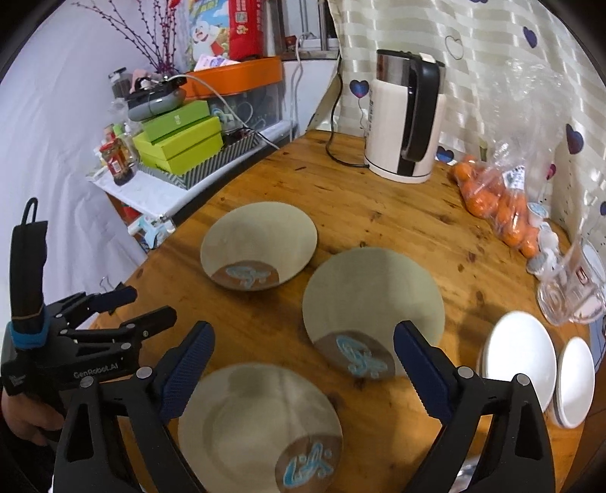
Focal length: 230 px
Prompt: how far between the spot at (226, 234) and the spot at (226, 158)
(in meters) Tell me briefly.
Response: About 0.253 metres apart.

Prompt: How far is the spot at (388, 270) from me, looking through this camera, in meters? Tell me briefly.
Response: Depth: 0.251 metres.

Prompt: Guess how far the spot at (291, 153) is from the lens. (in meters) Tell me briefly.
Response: Somewhere near 0.473 metres.

